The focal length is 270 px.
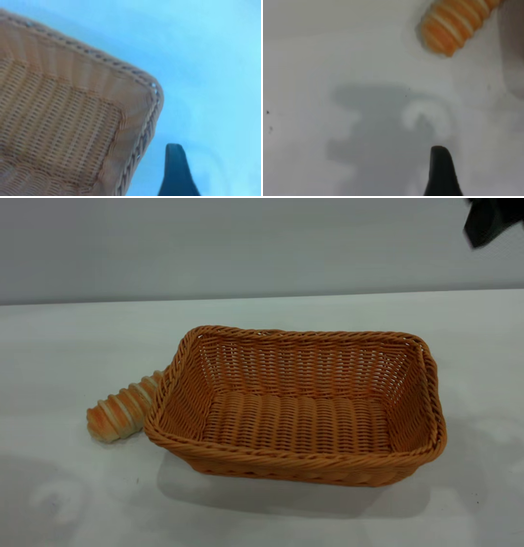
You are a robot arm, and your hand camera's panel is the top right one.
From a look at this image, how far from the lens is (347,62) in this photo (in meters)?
0.340

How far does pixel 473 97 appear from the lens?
34.7 centimetres

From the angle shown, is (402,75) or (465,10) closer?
(465,10)

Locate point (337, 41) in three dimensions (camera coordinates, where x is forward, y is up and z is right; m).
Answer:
(0.340, 0.070, -0.068)

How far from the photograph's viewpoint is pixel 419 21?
1.138 feet

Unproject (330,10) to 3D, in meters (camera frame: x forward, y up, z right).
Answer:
(0.341, 0.108, -0.078)

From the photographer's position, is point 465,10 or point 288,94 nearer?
point 465,10

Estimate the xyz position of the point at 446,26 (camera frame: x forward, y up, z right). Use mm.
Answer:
(309, 80, 60)

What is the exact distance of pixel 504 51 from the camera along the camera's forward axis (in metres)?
0.351

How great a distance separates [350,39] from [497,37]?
18.7 cm

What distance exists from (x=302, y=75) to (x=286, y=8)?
0.274 feet

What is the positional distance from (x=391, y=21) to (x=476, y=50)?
114 mm

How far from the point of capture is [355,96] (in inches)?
13.35

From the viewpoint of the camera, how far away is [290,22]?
13.31 inches

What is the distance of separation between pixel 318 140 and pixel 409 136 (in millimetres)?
112

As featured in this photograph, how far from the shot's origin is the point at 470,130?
0.345 m

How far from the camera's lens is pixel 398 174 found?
13.33 inches

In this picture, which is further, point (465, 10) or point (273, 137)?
point (273, 137)

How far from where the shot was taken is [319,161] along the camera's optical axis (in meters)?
0.335

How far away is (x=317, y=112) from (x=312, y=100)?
0.017 meters
